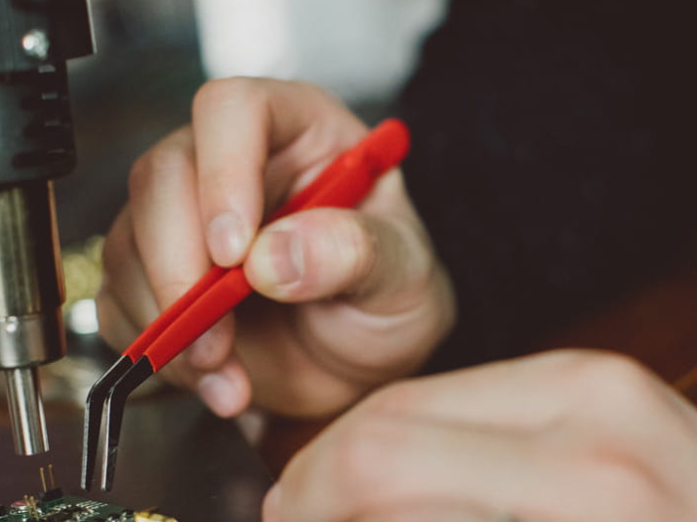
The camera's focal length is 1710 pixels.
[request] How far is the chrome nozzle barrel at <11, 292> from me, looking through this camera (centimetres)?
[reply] Around 42.5cm.
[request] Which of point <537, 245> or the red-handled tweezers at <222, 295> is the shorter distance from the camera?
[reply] The red-handled tweezers at <222, 295>.
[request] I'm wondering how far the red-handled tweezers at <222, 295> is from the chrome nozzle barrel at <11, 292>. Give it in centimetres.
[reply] Around 6.8cm.
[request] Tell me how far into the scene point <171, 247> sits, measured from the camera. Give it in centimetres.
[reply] Around 50.5cm.
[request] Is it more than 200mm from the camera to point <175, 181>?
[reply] Yes.
